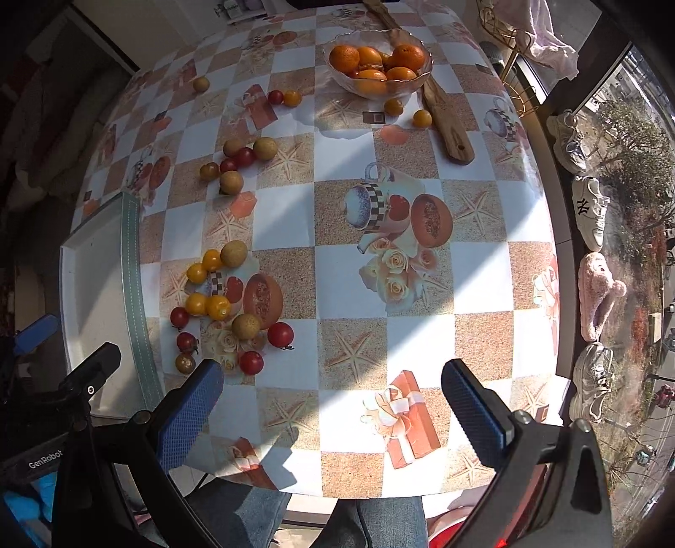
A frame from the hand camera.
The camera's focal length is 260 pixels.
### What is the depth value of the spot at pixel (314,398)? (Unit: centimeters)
22.5 centimeters

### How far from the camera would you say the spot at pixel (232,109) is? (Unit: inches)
10.5 inches

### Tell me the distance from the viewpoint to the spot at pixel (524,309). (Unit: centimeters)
19.8 centimeters

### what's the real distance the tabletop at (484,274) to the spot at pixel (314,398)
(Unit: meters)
0.195 meters

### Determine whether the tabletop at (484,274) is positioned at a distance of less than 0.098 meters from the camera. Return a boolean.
false

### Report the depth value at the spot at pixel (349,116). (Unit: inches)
9.6 inches

